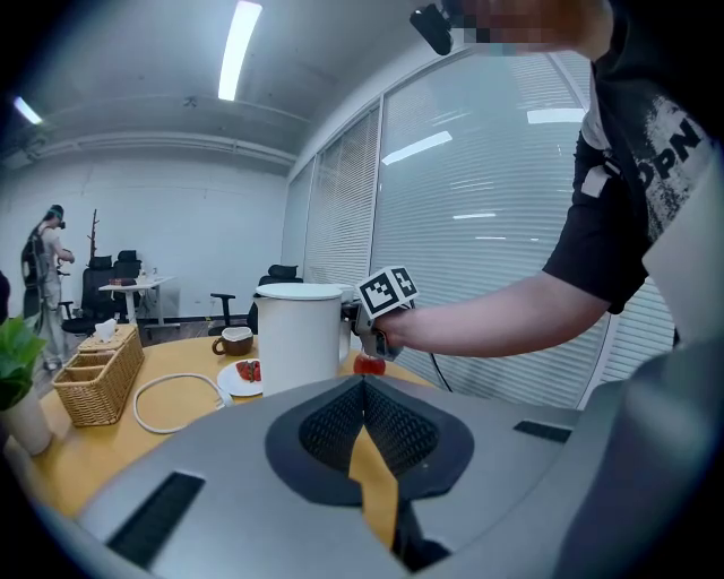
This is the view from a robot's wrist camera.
Q1. Relative to the camera, is the point at (x=333, y=233) farther off than the kettle at (x=300, y=336)? Format: JSON
A1. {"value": true}

Q2. how about the point at (x=358, y=230), is it farther than 1700 mm from the camera
Format: JSON
A2. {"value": false}

Q3. Which is farther from the spot the photo was taken from, the point at (x=360, y=134) or the point at (x=214, y=363)? Format: JSON
A3. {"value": "point at (x=360, y=134)"}

Q4. What's the depth of the point at (x=494, y=171) in this frame, in millimeters? Format: JSON
A4. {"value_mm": 481}

Q5. If I'm looking through this camera, how far away is the point at (x=267, y=227), in millimeters? Format: JSON
A5. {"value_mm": 2644}

Q6. Could you tell me how far apart the kettle at (x=300, y=336) and the point at (x=333, y=233) really are, in millimeters? Format: JSON
A6. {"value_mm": 1302}

Q7. Along the viewing direction, how far away is the point at (x=226, y=279), in millimeters? Format: JSON
A7. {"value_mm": 2408}

Q8. How far from the point at (x=226, y=279) is the point at (x=214, y=363), in millimeters? Format: JSON
A8. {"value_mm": 2754}

